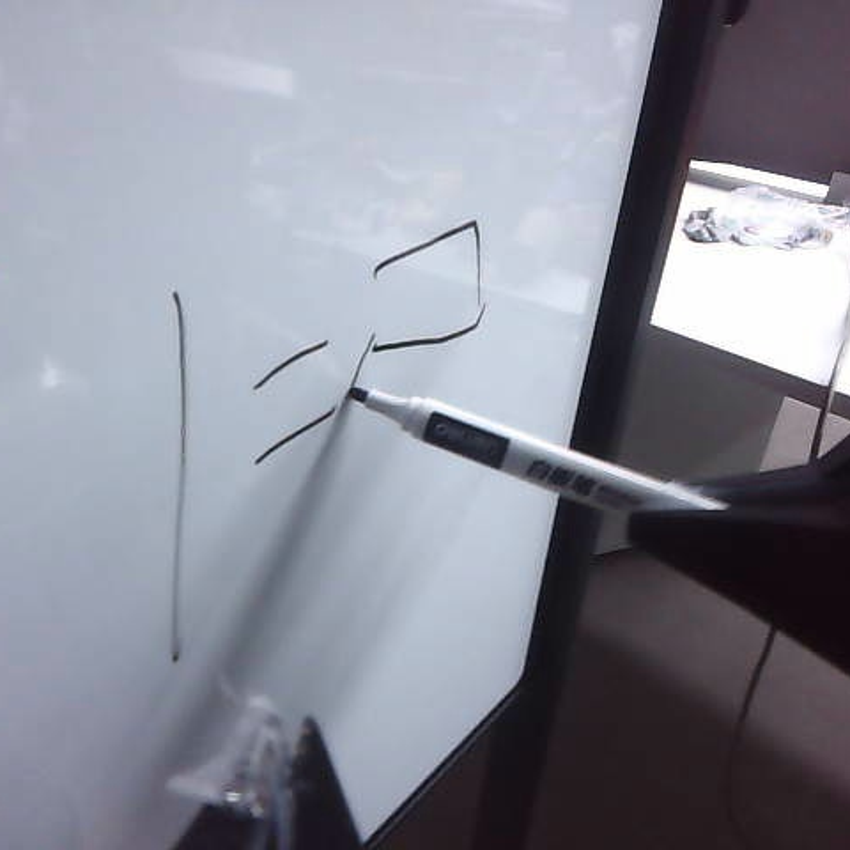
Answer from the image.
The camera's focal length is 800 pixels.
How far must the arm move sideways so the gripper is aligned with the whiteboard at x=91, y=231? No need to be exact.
Left by 6 centimeters
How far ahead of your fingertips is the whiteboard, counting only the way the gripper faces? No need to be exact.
12 centimeters
